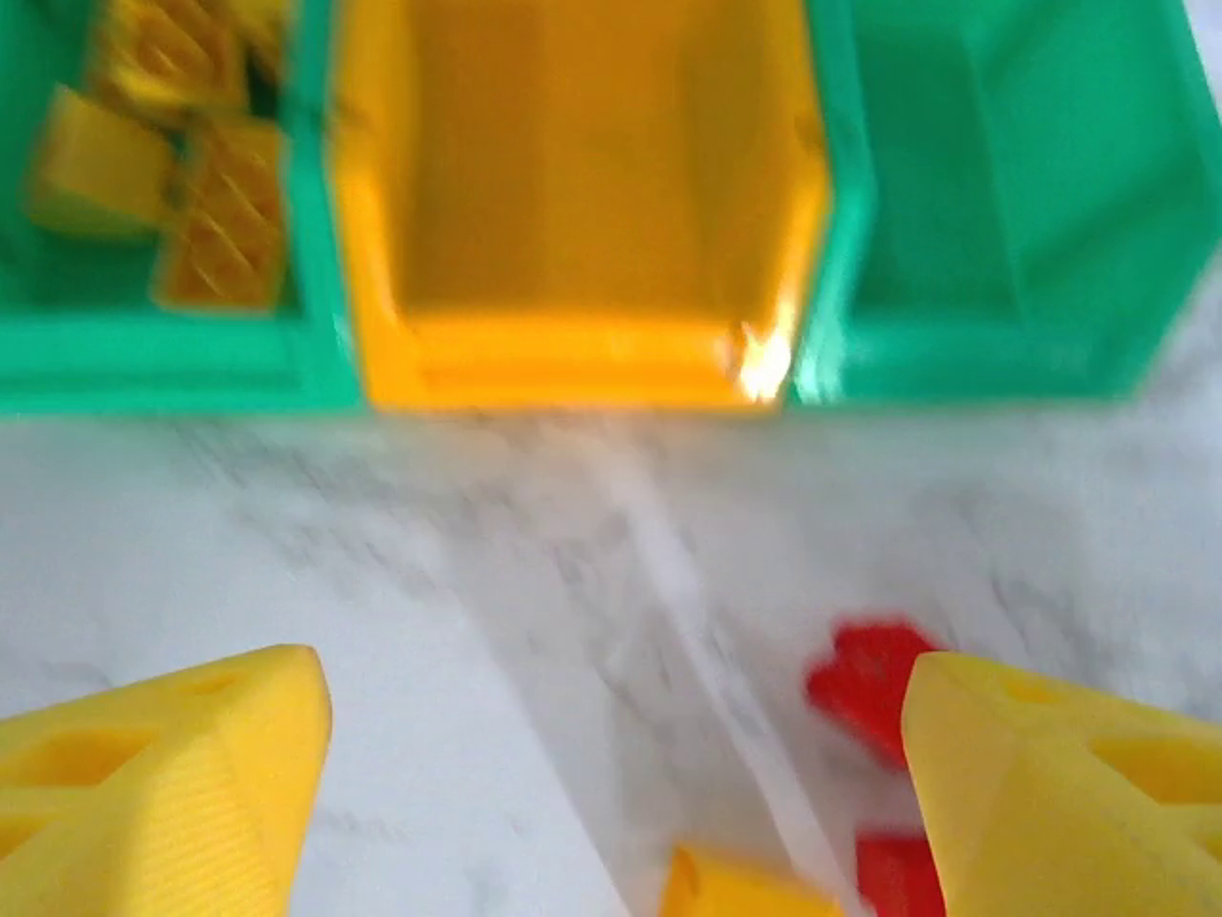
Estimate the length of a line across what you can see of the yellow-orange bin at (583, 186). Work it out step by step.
True size ≈ 12.1 cm
Edges: (337, 204), (829, 204)
Apparent size = 829 - 337 = 492 px
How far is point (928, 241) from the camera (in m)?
0.279
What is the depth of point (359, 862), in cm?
20.8
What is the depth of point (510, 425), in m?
0.244
